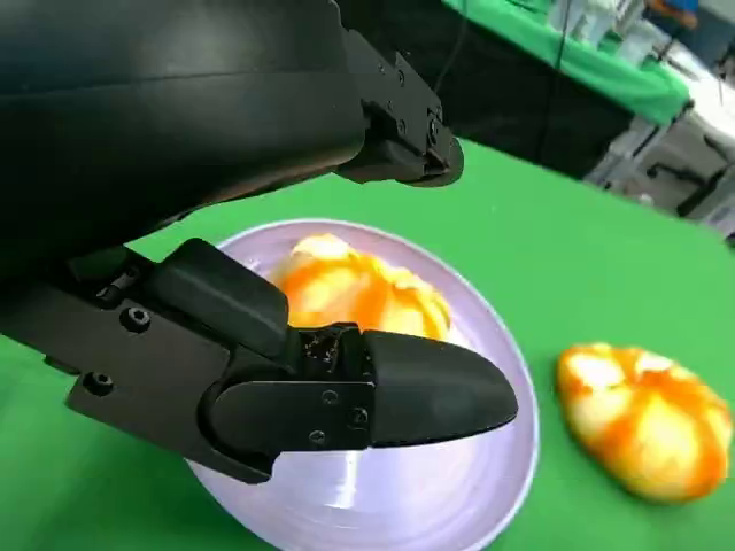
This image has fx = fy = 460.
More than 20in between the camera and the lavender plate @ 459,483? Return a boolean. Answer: False
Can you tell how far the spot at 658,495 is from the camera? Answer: 10.0in.
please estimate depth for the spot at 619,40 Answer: 33.8in.
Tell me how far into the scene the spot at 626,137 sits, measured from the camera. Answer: 36.0in.
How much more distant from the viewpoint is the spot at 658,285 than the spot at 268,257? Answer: 7.4in.
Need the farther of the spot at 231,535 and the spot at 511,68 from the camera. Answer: The spot at 511,68.
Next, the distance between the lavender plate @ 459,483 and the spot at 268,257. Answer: 6.4in.
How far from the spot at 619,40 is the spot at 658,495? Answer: 35.2in.
